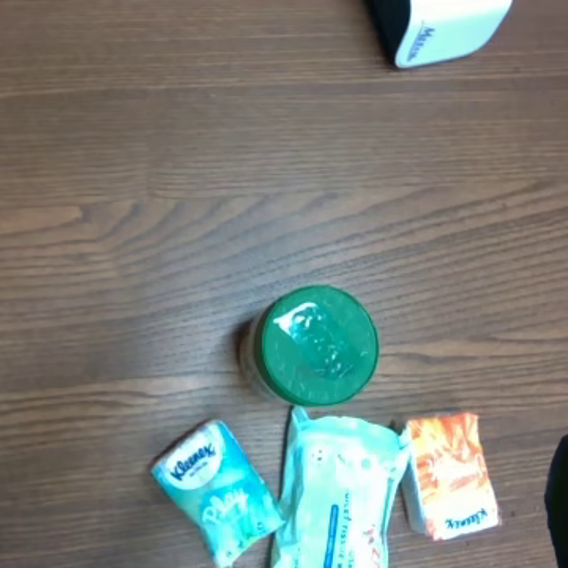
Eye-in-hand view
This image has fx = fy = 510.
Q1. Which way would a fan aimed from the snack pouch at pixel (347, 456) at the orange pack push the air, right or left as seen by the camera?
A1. Right.

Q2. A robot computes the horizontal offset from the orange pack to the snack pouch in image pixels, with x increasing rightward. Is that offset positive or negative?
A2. Negative.

